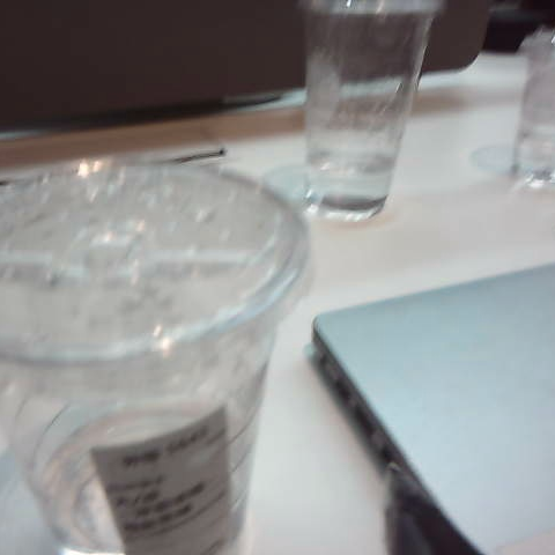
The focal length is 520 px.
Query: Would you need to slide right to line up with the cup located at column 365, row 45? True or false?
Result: True
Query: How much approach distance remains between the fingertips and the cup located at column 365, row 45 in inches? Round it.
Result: 12 inches
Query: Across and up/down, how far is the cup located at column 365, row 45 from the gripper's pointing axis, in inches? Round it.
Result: 4 inches to the right, 2 inches up
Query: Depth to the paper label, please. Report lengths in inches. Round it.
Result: 5 inches
